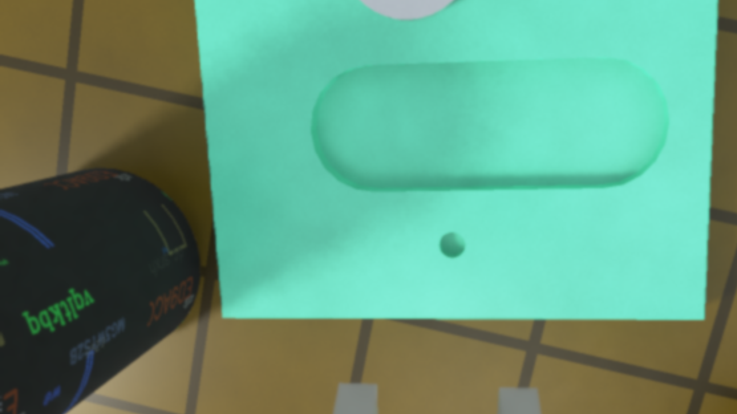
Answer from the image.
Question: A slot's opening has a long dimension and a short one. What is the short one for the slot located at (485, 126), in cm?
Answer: About 4.0 centimeters

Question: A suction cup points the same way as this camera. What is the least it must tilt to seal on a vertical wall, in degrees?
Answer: About 76 degrees

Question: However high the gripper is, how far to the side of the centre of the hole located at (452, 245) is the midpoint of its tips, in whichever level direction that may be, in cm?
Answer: About 0.9 centimeters

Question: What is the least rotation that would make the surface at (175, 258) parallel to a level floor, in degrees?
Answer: About 90 degrees

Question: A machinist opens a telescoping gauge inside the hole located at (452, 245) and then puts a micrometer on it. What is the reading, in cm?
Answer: About 0.8 centimeters

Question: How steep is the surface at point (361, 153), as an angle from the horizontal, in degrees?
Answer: About 0 degrees

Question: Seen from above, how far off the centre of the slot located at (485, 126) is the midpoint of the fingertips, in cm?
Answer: About 3.6 centimeters

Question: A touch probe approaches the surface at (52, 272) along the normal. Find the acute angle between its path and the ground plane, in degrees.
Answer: About 0 degrees

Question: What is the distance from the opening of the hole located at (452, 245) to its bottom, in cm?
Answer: About 0.5 centimeters

